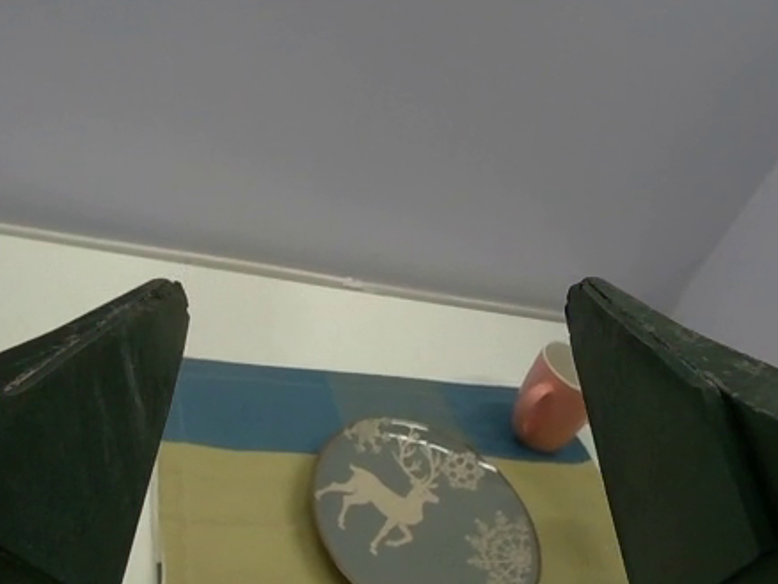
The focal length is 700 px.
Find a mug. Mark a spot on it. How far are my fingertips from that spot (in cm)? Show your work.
Where the fingertips would meet: pixel (377, 290), depth: about 14.9 cm
Mug: pixel (551, 407), depth: about 71.1 cm
Forward = object depth - fingertip depth = 71.1 - 14.9 = 56.2 cm
Right of the fingertips: about 15.6 cm
Down from the fingertips: about 18.2 cm
Distance = sqrt(forward^2 + right^2 + down^2) = sqrt(56.2^2 + 15.6^2 + 18.2^2) = 61.1 cm
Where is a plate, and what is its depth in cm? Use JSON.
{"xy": [425, 528], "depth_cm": 59.3}
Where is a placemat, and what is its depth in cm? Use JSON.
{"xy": [247, 563], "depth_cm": 50.5}
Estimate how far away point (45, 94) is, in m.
0.683
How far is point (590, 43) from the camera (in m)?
0.823
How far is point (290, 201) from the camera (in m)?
0.826
